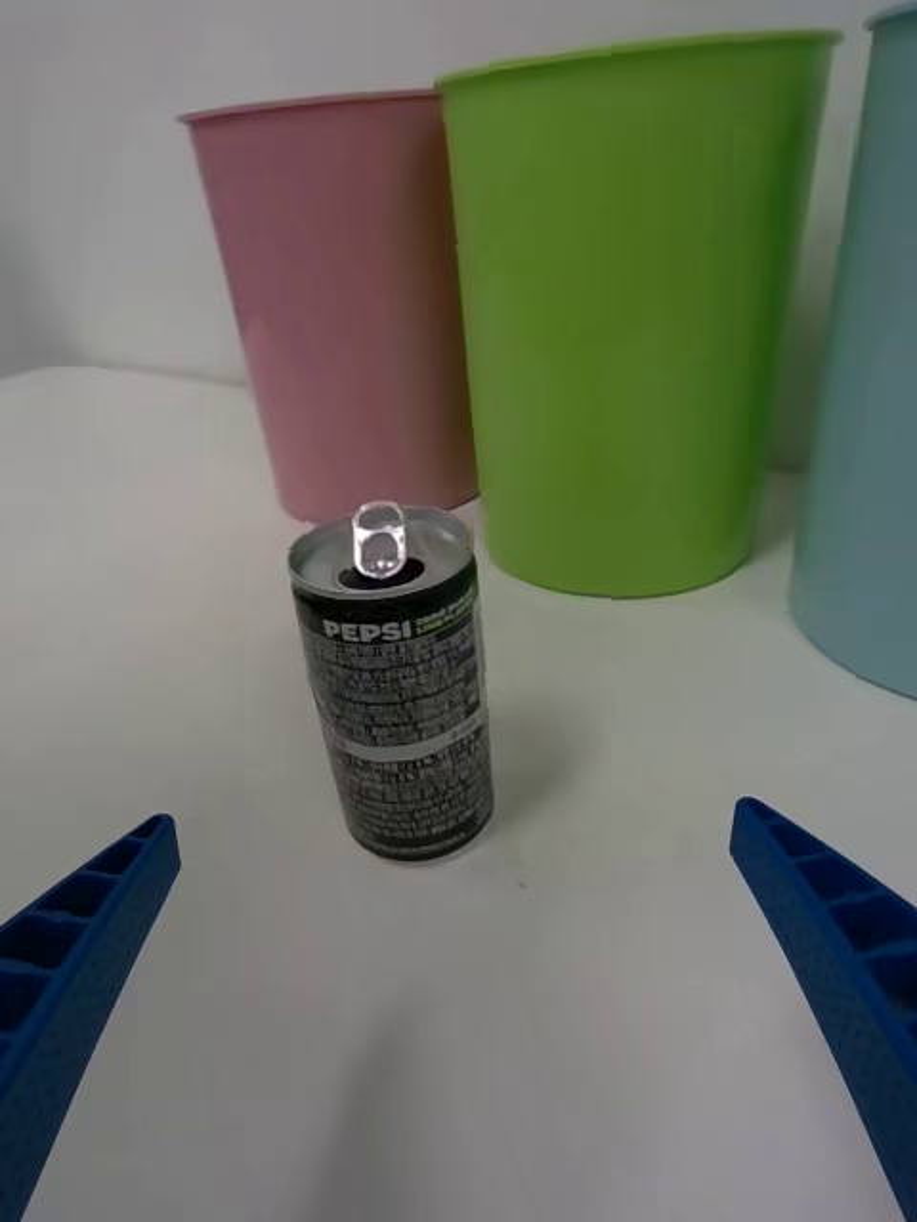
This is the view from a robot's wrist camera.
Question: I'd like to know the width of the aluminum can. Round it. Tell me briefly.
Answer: About 2 inches across.

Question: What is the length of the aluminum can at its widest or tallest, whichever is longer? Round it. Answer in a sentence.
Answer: I'd say 5 inches.

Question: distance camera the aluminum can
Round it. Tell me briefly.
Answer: About 8 inches from the camera.

